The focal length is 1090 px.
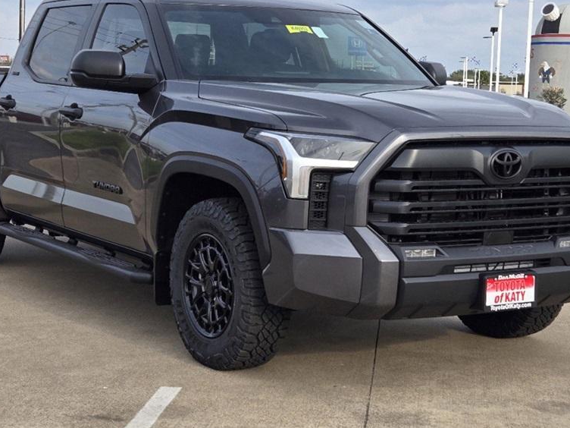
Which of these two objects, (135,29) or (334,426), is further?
(135,29)

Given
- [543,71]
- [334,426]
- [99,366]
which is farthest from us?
[543,71]

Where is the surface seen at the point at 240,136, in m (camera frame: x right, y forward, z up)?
(-0.21, 5.22, 0.37)

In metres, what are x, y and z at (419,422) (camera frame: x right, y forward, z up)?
(0.60, 4.86, -0.93)

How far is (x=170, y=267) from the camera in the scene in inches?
227

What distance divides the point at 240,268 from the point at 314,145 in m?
0.73

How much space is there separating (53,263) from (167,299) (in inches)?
118

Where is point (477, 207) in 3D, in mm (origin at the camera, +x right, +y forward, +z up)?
(894, 5063, 30)

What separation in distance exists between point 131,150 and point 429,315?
196 cm

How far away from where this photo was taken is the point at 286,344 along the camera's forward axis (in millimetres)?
6213

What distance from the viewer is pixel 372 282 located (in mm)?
4833

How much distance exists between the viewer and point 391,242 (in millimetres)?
4913

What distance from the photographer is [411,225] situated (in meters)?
4.89

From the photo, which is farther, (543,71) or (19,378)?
(543,71)

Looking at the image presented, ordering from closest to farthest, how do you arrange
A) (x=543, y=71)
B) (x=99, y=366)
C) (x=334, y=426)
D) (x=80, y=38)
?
(x=334, y=426)
(x=99, y=366)
(x=80, y=38)
(x=543, y=71)

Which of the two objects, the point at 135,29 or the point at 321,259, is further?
the point at 135,29

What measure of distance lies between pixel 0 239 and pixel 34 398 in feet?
11.2

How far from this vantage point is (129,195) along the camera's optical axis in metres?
6.07

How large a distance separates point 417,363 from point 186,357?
1.25 m

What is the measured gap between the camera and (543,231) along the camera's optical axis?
5369 mm

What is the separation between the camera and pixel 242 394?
5.20 metres

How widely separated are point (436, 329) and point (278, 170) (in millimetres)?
2170

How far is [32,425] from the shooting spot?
4.70 metres
